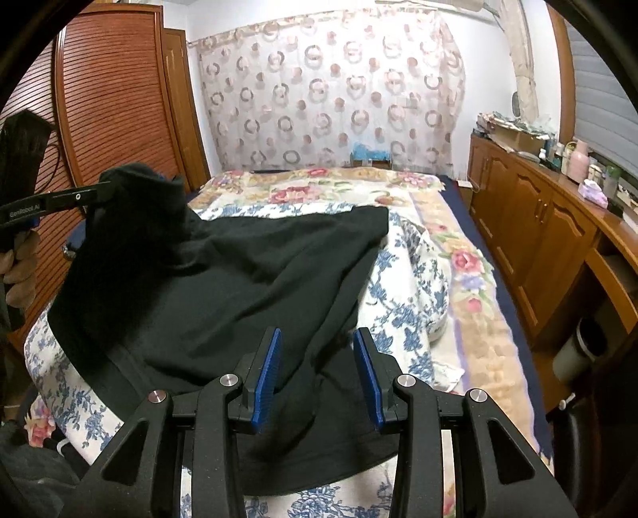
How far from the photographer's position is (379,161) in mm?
1704

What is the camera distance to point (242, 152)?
6.586 ft

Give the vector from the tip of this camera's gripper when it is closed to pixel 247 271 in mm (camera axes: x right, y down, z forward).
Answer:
(-70, -37, 109)

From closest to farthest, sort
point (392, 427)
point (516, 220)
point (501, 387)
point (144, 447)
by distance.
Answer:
point (144, 447) → point (392, 427) → point (501, 387) → point (516, 220)

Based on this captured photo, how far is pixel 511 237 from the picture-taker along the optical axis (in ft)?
3.620

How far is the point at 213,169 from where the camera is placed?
2.091 metres

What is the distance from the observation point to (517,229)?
102.4 cm

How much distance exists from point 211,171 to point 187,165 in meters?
0.840

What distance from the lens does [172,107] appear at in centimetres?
103.1

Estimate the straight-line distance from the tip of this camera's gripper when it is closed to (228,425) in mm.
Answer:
78

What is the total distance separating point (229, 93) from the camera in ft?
5.387

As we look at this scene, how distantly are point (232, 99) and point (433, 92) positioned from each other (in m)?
1.651

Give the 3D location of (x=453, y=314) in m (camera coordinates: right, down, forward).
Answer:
(0.339, 0.104, 0.550)

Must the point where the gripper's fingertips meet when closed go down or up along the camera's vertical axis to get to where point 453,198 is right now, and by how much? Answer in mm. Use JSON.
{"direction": "up", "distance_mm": 420}

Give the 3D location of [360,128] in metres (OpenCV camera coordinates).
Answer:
(0.343, -1.154, 1.726)

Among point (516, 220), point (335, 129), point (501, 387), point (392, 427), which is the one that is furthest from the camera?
point (335, 129)

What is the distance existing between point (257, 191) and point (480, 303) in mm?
1177

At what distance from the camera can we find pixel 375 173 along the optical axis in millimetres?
1314

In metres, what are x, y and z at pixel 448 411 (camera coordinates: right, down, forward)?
(0.042, 0.045, 0.063)

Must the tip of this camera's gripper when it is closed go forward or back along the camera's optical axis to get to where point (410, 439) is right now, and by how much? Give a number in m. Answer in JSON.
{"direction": "back", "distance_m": 0.079}

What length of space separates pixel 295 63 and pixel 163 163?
1.288m

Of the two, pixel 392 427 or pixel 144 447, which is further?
pixel 392 427

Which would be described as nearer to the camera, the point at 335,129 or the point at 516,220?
the point at 516,220

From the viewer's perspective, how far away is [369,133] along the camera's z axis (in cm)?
173.3

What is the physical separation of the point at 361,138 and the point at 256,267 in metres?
1.928

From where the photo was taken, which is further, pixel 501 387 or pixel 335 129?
pixel 335 129

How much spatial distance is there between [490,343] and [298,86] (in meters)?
2.067
